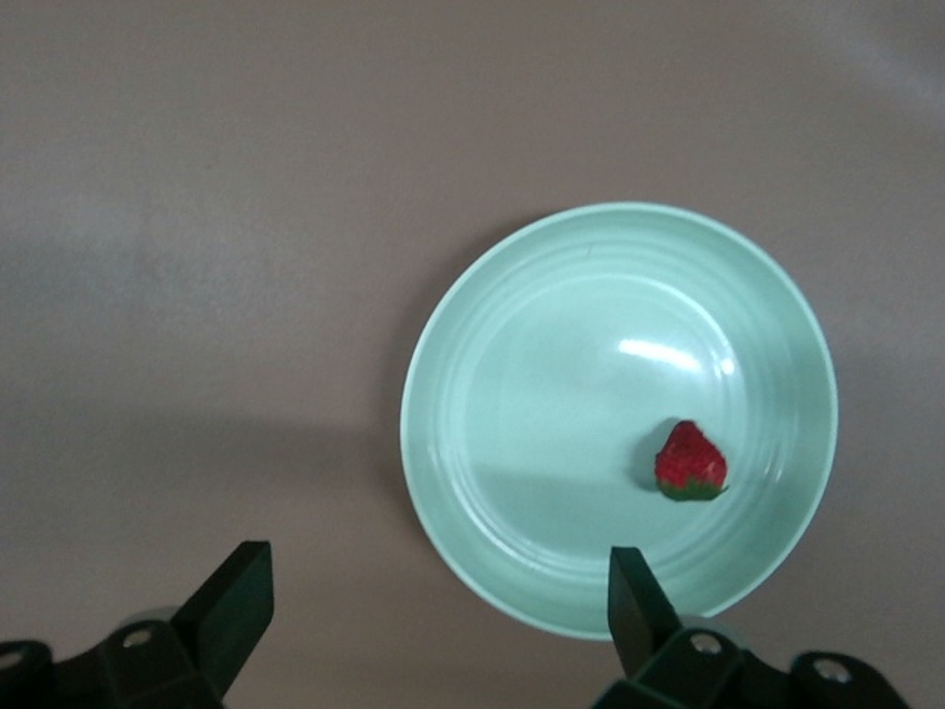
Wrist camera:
Q: Need the left-right offset of the plate @ 561,371 wrt the fingertips.
A. right 5.0 centimeters
B. left 5.0 centimeters
A: A
Q: vertical distance from gripper axis to the plate @ 561,371 (end-effector frame)?
A. down 4.8 centimeters
B. up 4.8 centimeters
A: B
Q: How should I move — left/right, up/down — so the gripper aims at the strawberry @ 690,463?
A. right 10.4 centimeters, up 0.9 centimeters
B. left 10.4 centimeters, up 0.9 centimeters
A: A
Q: Forward gap along the gripper's axis between gripper tips and the strawberry @ 690,463?
A. 8.9 centimeters
B. 6.1 centimeters
C. 13.0 centimeters
A: A
Q: what's the forward distance to the plate @ 561,371 from the fingertips along the approach axis
A. 6.8 centimeters
B. 4.1 centimeters
C. 11.2 centimeters
A: C
